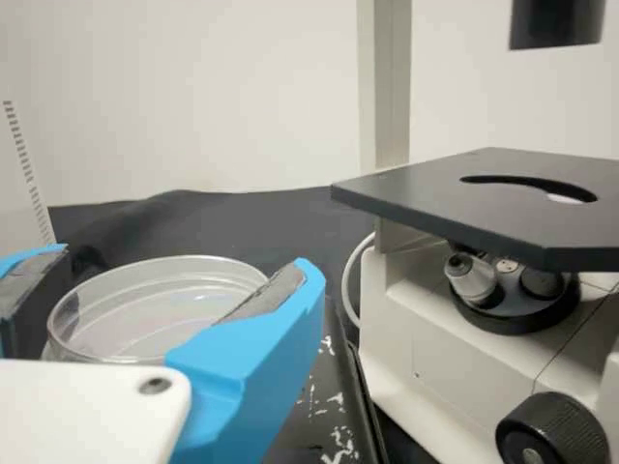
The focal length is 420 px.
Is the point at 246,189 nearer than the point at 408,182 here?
No

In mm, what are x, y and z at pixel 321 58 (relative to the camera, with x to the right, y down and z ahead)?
(26, -394, 966)

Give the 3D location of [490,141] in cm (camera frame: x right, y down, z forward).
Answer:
(41.0, -20.3, 96.3)

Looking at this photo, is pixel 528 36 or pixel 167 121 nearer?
pixel 528 36

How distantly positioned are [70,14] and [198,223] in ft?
1.905

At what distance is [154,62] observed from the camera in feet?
3.249

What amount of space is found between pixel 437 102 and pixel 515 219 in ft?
2.642

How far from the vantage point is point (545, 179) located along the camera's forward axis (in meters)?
0.276

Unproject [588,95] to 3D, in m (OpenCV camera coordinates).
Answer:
(0.588, -0.288, 0.901)

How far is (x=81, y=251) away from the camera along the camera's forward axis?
64.8 centimetres

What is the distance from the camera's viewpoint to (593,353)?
234 millimetres

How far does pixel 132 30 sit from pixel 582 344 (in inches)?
41.56

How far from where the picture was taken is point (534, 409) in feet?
0.711

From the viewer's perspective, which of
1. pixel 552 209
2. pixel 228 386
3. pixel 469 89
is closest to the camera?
pixel 228 386

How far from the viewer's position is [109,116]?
1.041 meters

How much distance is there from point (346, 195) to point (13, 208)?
1.512 feet

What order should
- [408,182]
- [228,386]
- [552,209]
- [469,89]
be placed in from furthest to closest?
[469,89]
[408,182]
[552,209]
[228,386]

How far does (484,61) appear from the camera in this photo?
906mm

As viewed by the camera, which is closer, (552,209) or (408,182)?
(552,209)

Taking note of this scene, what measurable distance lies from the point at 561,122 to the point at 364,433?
0.975m

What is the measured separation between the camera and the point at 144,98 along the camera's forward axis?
1.021m

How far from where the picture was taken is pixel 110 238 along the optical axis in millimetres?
708

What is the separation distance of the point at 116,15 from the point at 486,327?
3.402ft
